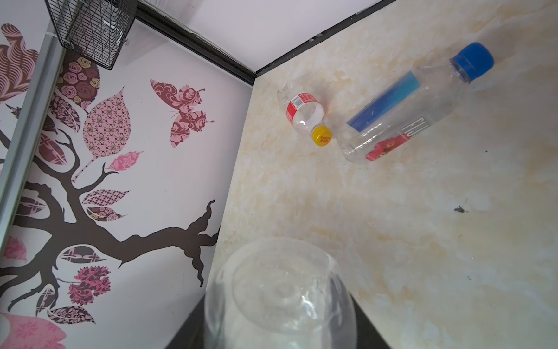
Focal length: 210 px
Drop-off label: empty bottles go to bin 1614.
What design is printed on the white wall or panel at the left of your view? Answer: A tree branch with patterned leaves and butterflies
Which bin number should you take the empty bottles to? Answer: Bin 1614
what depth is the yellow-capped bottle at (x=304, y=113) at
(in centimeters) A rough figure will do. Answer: 37
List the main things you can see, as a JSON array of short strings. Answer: ["clear bottle with a blue cap", "small clear bottle with a yellow cap", "translucent rounded object in the foreground", "black mesh basket", "white panel with a printed design", "beige marbled surface"]
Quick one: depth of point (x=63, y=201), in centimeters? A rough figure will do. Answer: 47
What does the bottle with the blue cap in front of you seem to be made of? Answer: It seems to be made of clear plastic.
